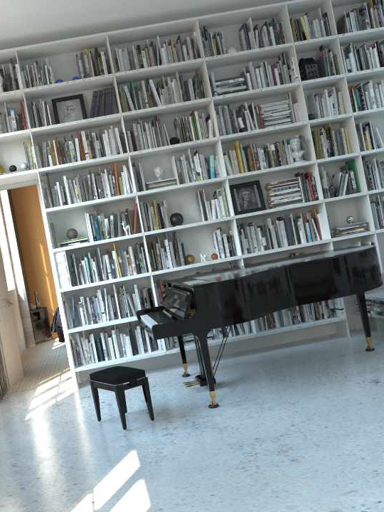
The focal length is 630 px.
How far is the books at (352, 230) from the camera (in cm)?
592.5
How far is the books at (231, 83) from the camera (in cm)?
597.2
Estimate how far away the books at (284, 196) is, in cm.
596.9
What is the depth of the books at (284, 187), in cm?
596.9
